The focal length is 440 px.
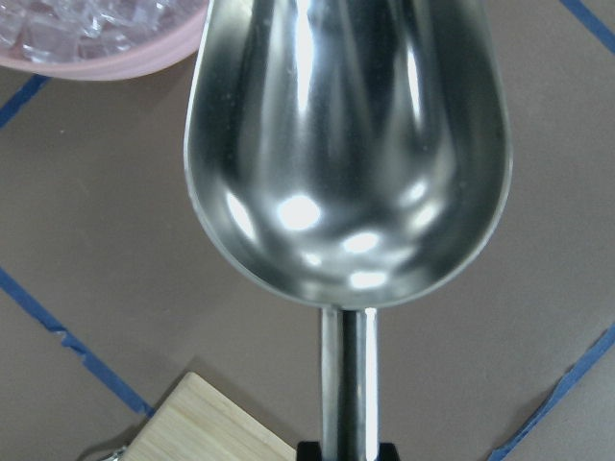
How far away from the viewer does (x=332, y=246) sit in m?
0.131

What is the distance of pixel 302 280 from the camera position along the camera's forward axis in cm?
13.1

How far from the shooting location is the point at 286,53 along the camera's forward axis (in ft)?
0.451

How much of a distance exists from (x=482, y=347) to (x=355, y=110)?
0.226 meters

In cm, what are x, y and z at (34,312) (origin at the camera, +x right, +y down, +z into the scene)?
(-18.3, 5.6, 29.5)

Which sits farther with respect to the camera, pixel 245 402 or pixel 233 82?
pixel 245 402

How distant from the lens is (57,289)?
0.968ft

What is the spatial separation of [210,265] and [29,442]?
170mm

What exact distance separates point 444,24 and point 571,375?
26.4cm

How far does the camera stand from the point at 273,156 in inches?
5.32

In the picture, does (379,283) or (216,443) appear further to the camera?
(216,443)

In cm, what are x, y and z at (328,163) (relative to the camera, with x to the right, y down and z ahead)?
(0.6, -2.0, 13.4)

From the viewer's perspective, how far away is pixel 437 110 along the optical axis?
0.462 feet

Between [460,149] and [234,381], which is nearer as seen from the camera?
[460,149]

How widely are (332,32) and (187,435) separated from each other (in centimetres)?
25.3

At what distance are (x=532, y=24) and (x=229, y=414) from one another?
0.325 m

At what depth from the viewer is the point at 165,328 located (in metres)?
0.297

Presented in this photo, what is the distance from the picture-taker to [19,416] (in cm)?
29.5

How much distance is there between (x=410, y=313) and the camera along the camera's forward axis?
0.980ft

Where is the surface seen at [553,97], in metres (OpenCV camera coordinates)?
(0.165, -0.089, 0.299)
